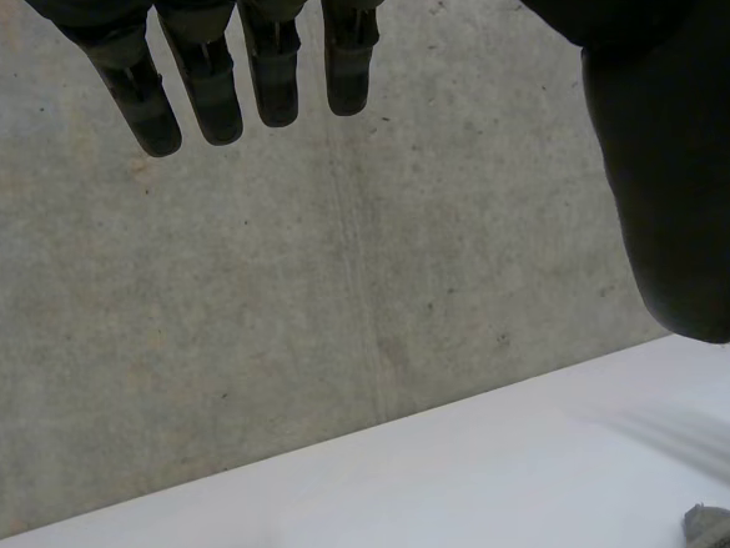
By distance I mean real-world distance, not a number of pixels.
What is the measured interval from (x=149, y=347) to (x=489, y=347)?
48.7 centimetres

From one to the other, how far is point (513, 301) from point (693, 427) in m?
0.289

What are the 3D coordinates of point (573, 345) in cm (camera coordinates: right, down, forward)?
(34.5, 11.8, 80.4)

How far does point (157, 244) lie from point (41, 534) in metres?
0.369

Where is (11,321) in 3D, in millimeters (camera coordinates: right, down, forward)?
(-412, 55, 568)

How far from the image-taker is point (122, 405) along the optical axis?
609 mm

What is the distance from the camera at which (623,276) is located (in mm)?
823

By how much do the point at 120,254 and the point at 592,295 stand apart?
27.95 inches

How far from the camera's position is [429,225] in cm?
71.3

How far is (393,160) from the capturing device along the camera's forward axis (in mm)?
690

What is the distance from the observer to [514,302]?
76.5 cm

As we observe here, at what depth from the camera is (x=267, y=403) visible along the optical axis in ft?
2.173

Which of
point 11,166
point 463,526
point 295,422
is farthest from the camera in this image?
point 295,422

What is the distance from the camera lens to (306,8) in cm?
64.6

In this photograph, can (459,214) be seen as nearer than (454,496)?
No

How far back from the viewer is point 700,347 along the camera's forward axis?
2.579ft

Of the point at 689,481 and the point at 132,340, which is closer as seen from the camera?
the point at 689,481

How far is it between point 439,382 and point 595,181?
0.413 m

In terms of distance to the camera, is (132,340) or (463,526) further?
(132,340)

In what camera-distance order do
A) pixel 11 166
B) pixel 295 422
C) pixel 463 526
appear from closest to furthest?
pixel 463 526 → pixel 11 166 → pixel 295 422

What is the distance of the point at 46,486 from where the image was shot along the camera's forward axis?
59.0 cm

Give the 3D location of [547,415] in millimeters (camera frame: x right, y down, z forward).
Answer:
(241, 187, 642)

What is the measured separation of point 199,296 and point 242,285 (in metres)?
0.056
